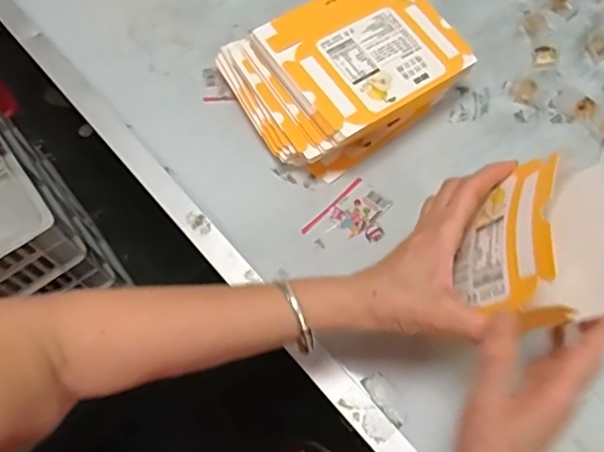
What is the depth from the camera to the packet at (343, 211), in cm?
50.8
